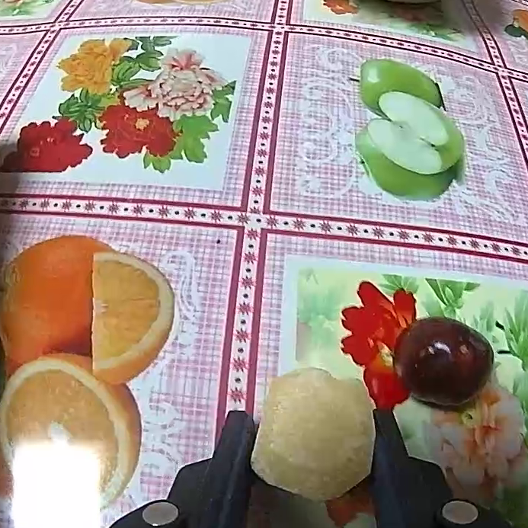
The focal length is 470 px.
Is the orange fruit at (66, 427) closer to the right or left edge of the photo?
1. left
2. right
1. left
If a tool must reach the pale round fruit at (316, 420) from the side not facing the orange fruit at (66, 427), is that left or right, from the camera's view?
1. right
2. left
1. right
